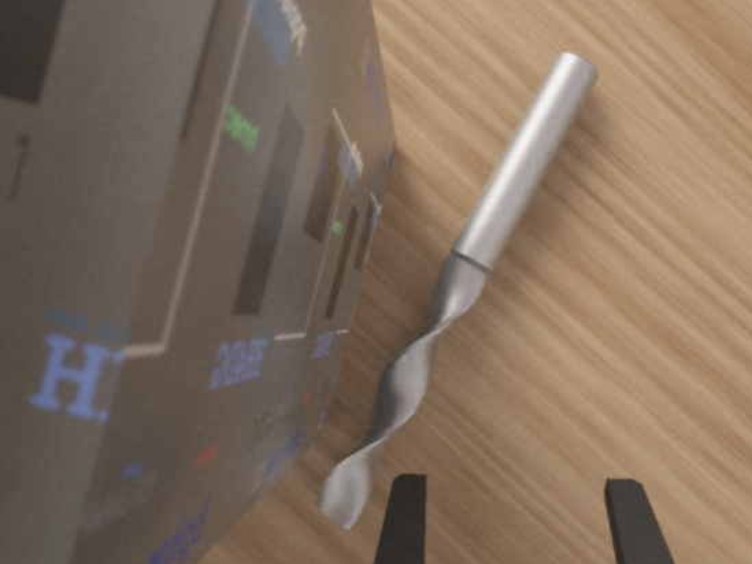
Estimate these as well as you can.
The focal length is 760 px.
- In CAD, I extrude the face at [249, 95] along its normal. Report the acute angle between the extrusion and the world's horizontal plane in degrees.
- approximately 0 deg
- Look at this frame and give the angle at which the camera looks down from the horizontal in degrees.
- approximately 85 deg
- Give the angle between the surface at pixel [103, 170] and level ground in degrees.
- approximately 0 deg
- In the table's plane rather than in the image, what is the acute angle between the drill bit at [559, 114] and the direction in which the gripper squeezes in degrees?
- approximately 63 deg
